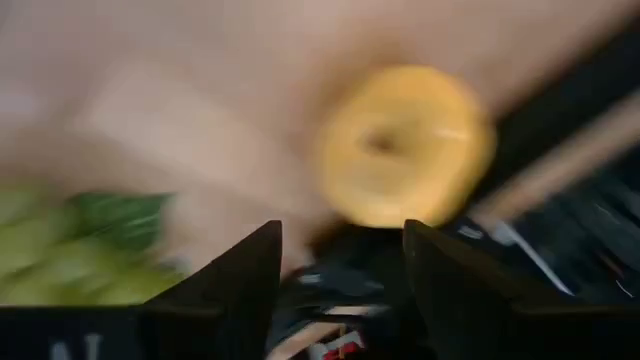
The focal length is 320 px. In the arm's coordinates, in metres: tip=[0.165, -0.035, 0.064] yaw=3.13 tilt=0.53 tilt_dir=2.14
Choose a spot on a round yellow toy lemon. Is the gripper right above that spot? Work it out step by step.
Round yellow toy lemon: pixel (405, 145)
Spot straight below the gripper: (290, 106)
Offset right in the image ≈ 0.049 m
Offset up in the image ≈ -0.010 m
Image right, in the arm's axes = (cos(yaw), sin(yaw)) = (cos(3.13), sin(3.13)) = (-1.000, 0.012)
Image up, in the arm's axes = (-sin(yaw), cos(yaw)) = (-0.012, -1.000)
Move = offset right × image right + offset up × image up = 0.049 × (-1.000, 0.012) + (-0.010) × (-0.012, -1.000) = (-0.049, 0.011) m
Goal = tip + move = (0.165, -0.035) + (-0.049, 0.011) = (0.116, -0.024) m
Length of the move = √((-0.049)² + 0.011²) = 0.050 m
Lined up (within 0.02 m)? 0.050 ≥ 0.02, so no
